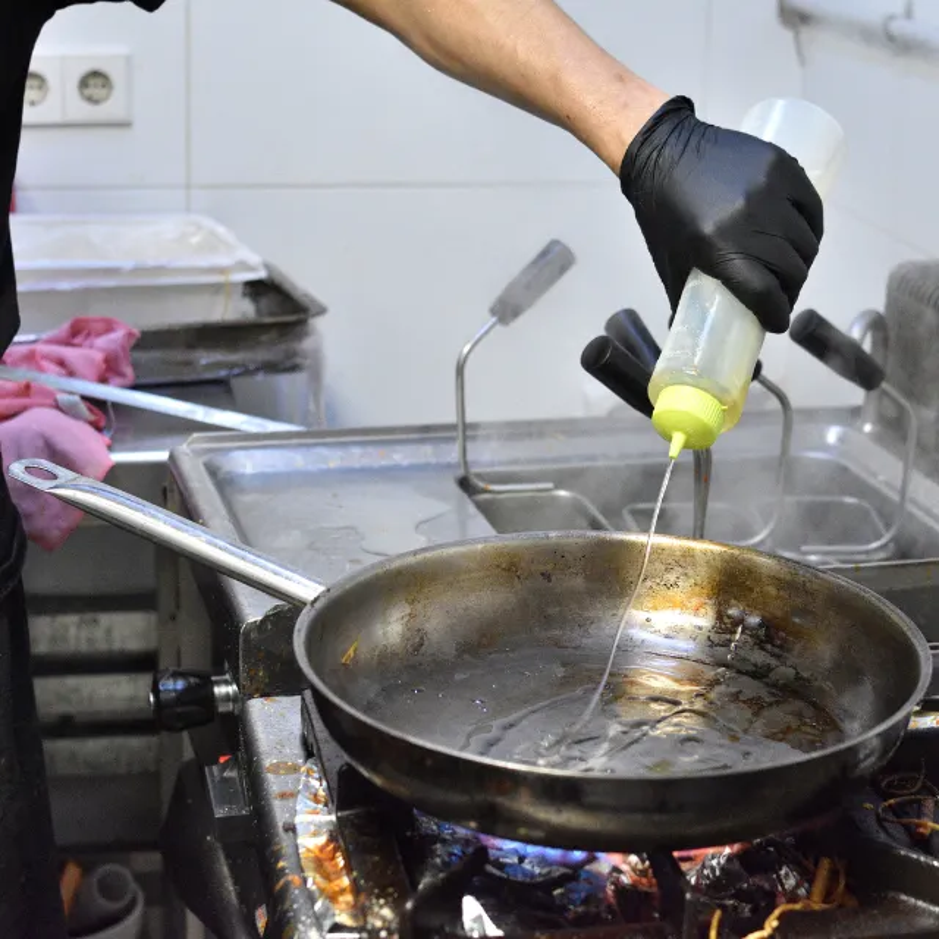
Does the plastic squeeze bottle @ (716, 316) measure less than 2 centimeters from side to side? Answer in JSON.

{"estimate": false}

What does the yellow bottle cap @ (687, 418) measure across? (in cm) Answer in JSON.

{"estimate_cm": 4.0}

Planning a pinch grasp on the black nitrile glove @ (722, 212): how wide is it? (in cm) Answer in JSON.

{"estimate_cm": 9.8}

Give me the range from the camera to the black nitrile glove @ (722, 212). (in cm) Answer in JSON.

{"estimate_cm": 118.7}

